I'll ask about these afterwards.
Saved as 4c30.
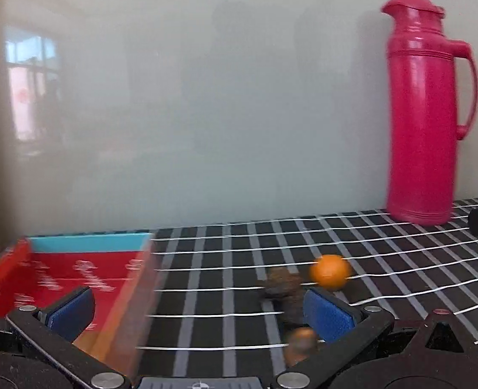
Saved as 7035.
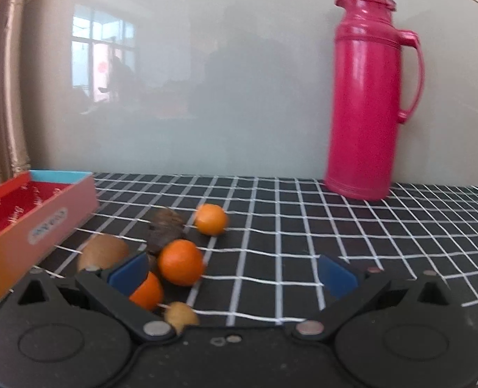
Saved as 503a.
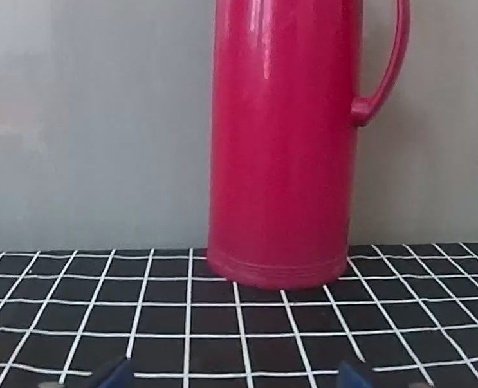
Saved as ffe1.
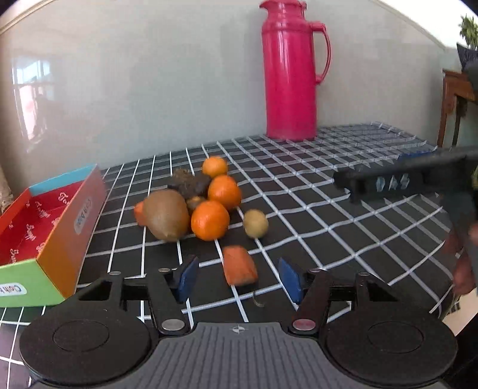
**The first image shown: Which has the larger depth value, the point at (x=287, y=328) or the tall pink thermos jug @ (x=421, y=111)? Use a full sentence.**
Of the point at (x=287, y=328) and the tall pink thermos jug @ (x=421, y=111), the one with the larger depth is the tall pink thermos jug @ (x=421, y=111).

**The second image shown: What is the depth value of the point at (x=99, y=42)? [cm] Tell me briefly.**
The depth of the point at (x=99, y=42) is 47.1 centimeters.

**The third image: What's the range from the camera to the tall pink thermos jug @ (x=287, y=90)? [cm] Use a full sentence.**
The tall pink thermos jug @ (x=287, y=90) has a depth from the camera of 38.1 centimeters.

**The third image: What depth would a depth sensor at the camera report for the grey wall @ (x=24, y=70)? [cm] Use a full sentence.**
Seen from the camera, the grey wall @ (x=24, y=70) lies at a depth of 45.9 centimeters.

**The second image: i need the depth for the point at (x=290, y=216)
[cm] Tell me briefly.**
The depth of the point at (x=290, y=216) is 37.2 centimeters.

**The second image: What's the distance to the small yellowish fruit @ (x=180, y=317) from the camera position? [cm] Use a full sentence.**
From the look of it, the small yellowish fruit @ (x=180, y=317) is 17.1 centimeters from the camera.

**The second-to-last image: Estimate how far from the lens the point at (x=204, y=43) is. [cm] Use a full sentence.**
From where the picture was taken, the point at (x=204, y=43) is about 47.4 centimeters away.

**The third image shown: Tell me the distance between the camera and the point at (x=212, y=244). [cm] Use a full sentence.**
The point at (x=212, y=244) has a depth from the camera of 44.8 centimeters.

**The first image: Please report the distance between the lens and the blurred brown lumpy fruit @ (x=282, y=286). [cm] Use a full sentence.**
From the lens, the blurred brown lumpy fruit @ (x=282, y=286) is about 30.3 centimeters away.

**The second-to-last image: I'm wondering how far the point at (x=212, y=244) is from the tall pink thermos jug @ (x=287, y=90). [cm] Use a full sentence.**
Measured in 3D, the distance from the tall pink thermos jug @ (x=287, y=90) to the point at (x=212, y=244) is 16.1 centimeters.

